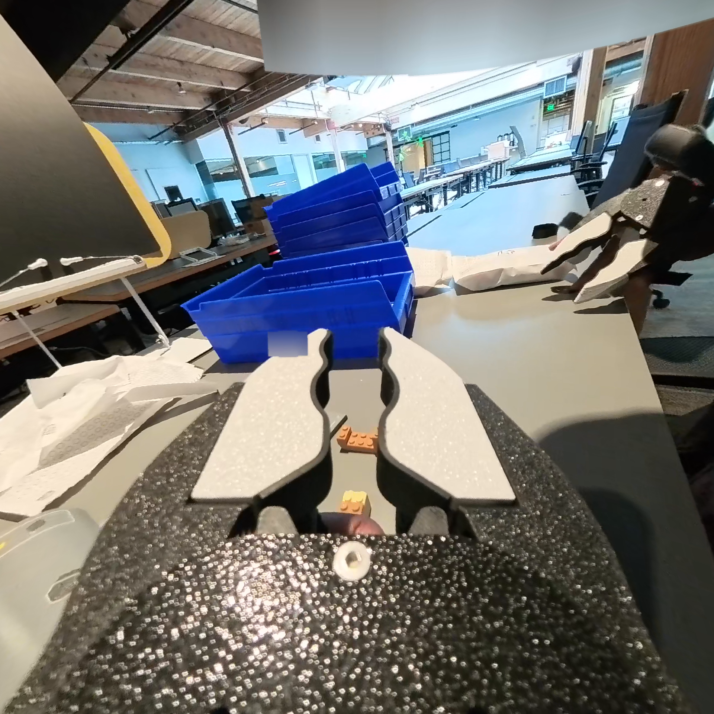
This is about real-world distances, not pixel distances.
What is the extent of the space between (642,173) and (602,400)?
70.8 cm

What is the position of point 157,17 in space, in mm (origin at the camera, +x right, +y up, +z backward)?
(-2288, 3885, -3430)

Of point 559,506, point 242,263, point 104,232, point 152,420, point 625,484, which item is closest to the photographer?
point 559,506

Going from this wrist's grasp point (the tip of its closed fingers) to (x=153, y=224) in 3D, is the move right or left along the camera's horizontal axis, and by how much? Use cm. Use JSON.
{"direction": "left", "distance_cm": 36.4}

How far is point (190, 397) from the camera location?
395mm

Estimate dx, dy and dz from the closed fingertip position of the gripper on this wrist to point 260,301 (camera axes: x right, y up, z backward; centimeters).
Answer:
(-11.8, 5.8, -22.8)

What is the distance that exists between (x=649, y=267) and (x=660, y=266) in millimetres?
10

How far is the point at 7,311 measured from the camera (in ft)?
1.342

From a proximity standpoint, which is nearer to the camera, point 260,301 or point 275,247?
point 260,301

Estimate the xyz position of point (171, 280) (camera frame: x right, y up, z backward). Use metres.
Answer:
(-1.034, 0.426, -1.668)

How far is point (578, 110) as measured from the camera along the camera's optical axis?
4204mm

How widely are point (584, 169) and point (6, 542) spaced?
4291 mm

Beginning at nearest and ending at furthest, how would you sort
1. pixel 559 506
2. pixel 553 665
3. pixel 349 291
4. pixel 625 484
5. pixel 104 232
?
1. pixel 553 665
2. pixel 559 506
3. pixel 625 484
4. pixel 349 291
5. pixel 104 232

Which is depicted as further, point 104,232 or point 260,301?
point 104,232

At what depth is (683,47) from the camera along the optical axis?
3.171ft

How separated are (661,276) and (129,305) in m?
2.471

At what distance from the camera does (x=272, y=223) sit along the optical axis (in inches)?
29.02

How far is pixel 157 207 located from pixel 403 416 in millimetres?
2984

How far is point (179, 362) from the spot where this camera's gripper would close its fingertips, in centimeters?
39.6

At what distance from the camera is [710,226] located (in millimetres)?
314

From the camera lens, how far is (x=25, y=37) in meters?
2.665

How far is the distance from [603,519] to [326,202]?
0.691 meters

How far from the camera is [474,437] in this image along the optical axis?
0.076 metres

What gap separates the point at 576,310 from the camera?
15.32 inches

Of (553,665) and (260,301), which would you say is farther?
(260,301)

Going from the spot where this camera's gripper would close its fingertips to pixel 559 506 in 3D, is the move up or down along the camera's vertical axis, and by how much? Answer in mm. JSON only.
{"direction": "down", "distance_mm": 41}

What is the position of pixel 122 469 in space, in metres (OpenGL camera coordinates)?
(-0.233, -0.111, -0.298)
